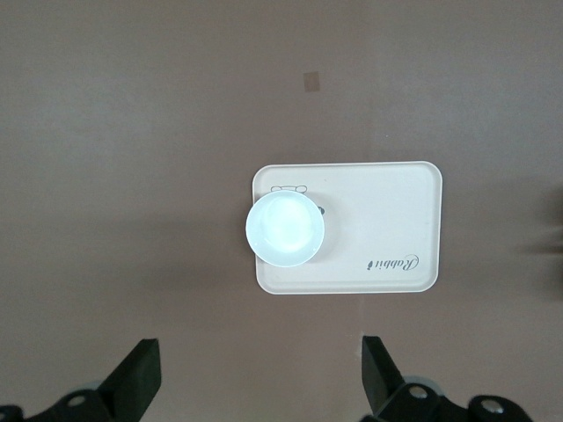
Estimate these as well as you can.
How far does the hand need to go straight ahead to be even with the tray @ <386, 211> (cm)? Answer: Roughly 40.1 cm.
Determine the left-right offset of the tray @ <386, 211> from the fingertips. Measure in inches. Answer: 7.0 in right, approximately.
